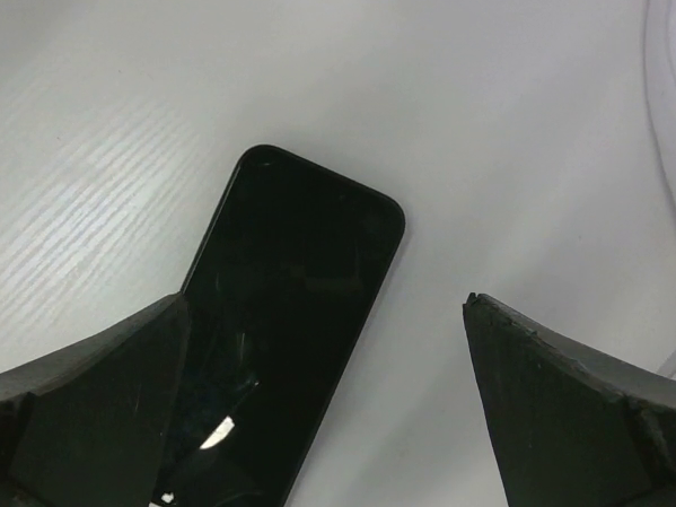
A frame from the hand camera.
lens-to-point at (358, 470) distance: 19.9 cm
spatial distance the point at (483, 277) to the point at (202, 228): 11.7 cm
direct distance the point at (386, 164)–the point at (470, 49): 6.1 cm
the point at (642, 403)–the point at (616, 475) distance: 1.3 cm
